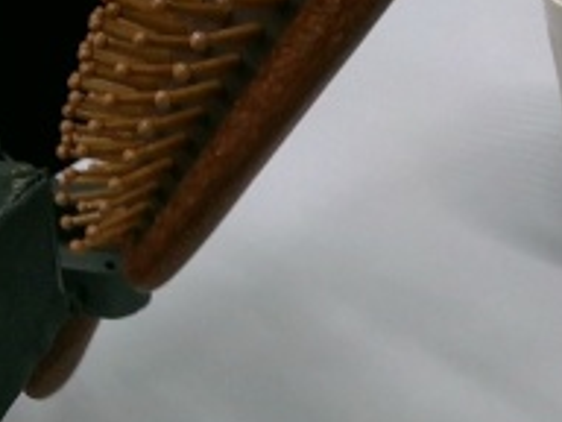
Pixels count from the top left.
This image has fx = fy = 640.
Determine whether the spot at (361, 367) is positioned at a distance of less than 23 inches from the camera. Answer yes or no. yes
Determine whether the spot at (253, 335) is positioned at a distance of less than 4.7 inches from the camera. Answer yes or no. no
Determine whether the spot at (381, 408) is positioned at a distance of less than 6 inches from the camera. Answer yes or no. no
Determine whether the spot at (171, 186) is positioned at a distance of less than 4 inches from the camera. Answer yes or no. no
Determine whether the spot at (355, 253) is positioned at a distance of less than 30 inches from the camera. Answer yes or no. yes
